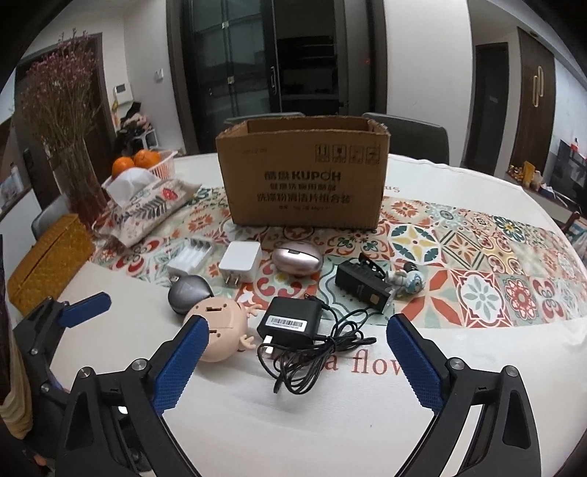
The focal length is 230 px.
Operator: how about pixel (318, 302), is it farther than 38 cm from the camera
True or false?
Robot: False.
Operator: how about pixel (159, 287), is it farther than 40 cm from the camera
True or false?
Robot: False.
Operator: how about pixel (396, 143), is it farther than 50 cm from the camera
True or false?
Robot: True.
